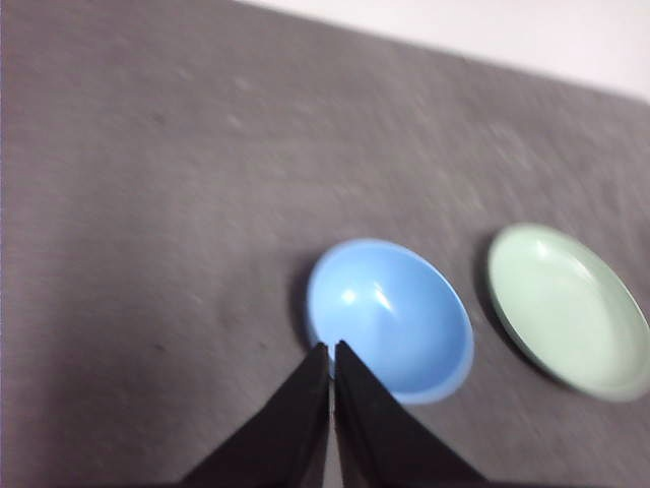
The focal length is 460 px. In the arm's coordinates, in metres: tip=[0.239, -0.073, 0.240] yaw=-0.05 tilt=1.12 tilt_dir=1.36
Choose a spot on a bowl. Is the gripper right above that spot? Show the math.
Bowl: at (391, 317)
Spot straight below the gripper: below the picture
Error right in the picture: about 0.122 m
Error up in the picture: about 0.163 m
Picture right, in the arm's axes = (cos(yaw), sin(yaw)) = (cos(-0.05), sin(-0.05)) = (0.999, -0.050)
Picture up, in the arm's axes = (-sin(yaw), cos(yaw)) = (0.050, 0.999)
Move = error right * picture right + error up * picture up = 0.122 * (0.999, -0.050) + 0.163 * (0.050, 0.999) = (0.130, 0.157) m
New position = tip + move = (0.239, -0.073) + (0.130, 0.157) = (0.369, 0.084) m
Distance to move = sqrt(0.130^2 + 0.157^2) = 0.204 m
Lined up (within 0.02 m)? 0.204 >= 0.02, so no
